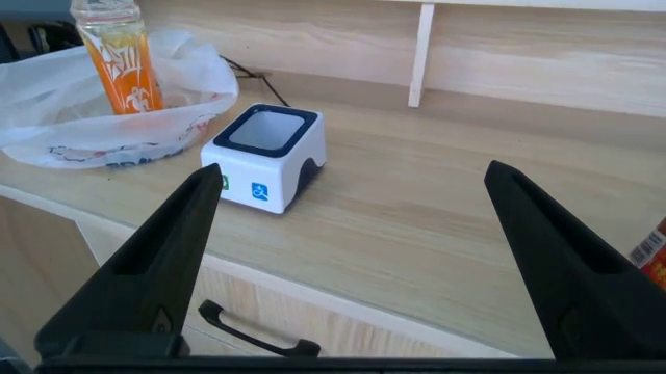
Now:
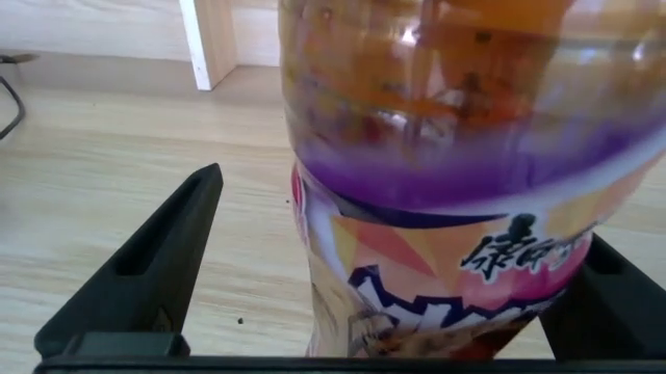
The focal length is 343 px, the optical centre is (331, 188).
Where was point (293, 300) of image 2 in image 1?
hidden
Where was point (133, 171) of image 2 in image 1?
[400, 159]
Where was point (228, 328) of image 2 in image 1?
hidden
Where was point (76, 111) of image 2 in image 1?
[329, 115]
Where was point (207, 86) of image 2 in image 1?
[416, 104]
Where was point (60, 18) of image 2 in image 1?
[294, 46]
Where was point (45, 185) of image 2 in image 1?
[347, 162]
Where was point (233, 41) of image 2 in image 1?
[430, 70]
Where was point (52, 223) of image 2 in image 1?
[371, 185]
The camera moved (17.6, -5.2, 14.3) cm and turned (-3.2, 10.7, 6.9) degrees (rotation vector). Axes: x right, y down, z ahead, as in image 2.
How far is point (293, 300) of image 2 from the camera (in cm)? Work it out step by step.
In image 1: hidden, so can't triangulate
Depth ≈ 20.7 cm
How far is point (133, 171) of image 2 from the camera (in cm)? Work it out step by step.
In image 1: (400, 159)
Lens distortion: small
With the camera's turn undone = (400, 159) rotated by (3.2, -10.7, -6.9) degrees = (330, 136)
Shift in x = 330 − 133 = 197 px
Pixels from centre = 330 − 331 = -1 px
Depth = (focal length × move right − pixels from centre × move ahead) ÷ shift = (343 × 17.6 − (-1) × 14.3) ÷ 197 = (6036.8 − (-14.3)) ÷ 197 = 6051.1 ÷ 197 = 30.7 cm
